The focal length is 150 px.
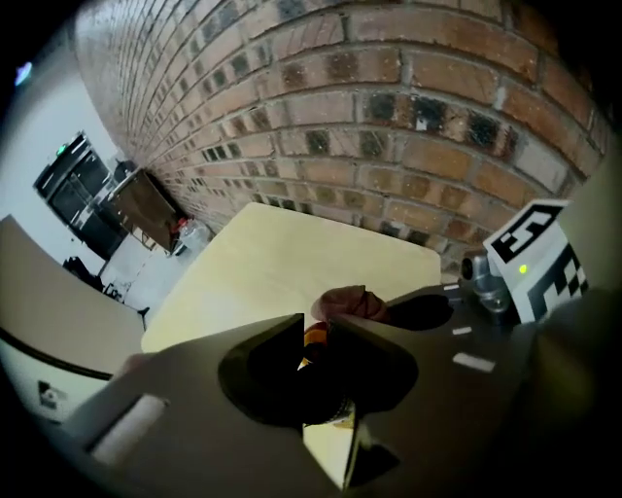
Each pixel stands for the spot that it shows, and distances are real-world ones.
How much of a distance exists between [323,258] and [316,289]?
0.241ft

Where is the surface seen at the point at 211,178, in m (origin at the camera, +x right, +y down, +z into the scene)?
(-0.430, -0.280, 0.517)

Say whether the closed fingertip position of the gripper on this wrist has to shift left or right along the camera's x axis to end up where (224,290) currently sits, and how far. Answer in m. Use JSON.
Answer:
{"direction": "left", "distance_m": 0.219}

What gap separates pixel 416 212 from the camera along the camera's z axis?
254mm

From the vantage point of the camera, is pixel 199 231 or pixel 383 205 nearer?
pixel 383 205

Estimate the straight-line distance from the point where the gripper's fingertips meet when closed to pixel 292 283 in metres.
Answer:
0.20

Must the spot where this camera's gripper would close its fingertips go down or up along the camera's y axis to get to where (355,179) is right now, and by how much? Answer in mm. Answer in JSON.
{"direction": "up", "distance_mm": 182}

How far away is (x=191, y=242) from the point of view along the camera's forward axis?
1.11 m

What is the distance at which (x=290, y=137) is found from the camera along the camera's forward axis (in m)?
0.25

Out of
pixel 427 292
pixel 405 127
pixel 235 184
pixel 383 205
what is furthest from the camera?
pixel 235 184

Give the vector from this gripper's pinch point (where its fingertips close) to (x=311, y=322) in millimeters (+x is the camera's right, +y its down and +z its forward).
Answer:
(-11, 87, 137)

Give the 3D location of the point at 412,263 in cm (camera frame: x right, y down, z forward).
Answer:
(21.5, 4.0, 28.3)

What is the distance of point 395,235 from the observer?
12.93 inches

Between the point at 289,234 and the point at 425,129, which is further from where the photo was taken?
the point at 289,234

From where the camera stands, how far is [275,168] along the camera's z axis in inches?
13.33

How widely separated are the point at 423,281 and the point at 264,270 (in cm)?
34.4

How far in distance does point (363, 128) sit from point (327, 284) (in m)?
0.28

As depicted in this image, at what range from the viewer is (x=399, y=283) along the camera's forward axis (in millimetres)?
263

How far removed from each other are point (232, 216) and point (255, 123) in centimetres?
57.6

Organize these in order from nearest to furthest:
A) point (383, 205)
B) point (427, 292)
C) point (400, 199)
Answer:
point (427, 292), point (400, 199), point (383, 205)

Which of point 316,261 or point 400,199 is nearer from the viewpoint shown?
point 400,199

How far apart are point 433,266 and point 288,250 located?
0.34m

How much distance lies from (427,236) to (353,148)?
0.24m

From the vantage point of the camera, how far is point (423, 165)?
18.5 cm

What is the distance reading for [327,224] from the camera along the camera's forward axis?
385 millimetres

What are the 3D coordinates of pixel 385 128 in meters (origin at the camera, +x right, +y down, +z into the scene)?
(0.108, -0.173, 0.173)

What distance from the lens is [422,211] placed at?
245 millimetres
